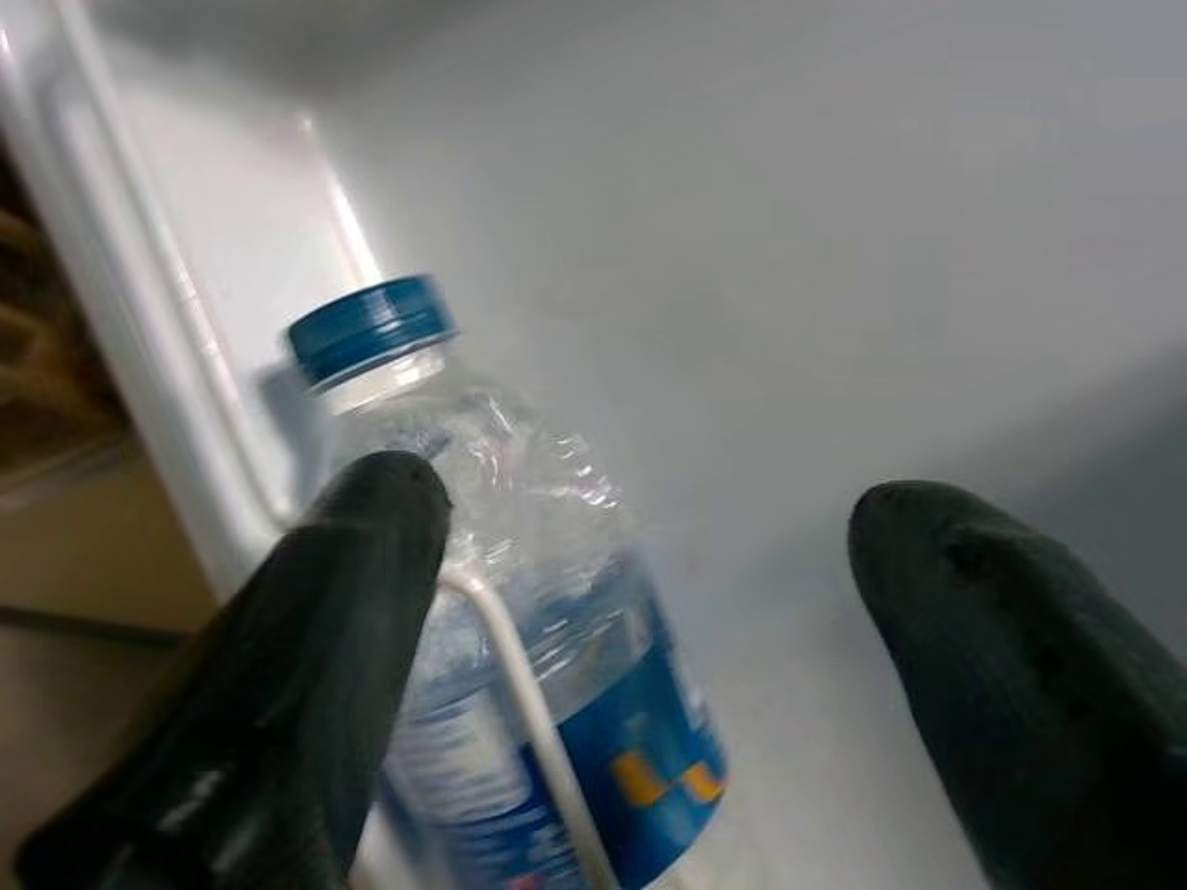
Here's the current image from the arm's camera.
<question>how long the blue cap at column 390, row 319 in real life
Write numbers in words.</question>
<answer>Three centimetres.</answer>
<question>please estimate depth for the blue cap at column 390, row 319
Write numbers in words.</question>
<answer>Fourteen centimetres.</answer>
